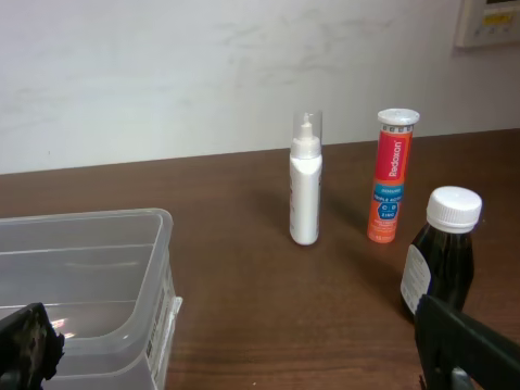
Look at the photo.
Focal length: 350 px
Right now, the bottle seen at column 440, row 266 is 22.1 cm from the gripper tips.
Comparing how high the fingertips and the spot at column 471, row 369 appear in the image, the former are higher.
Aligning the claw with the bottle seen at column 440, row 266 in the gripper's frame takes 15.7 cm right and 7.9 cm down.
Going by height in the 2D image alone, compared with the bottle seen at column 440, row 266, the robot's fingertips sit lower.
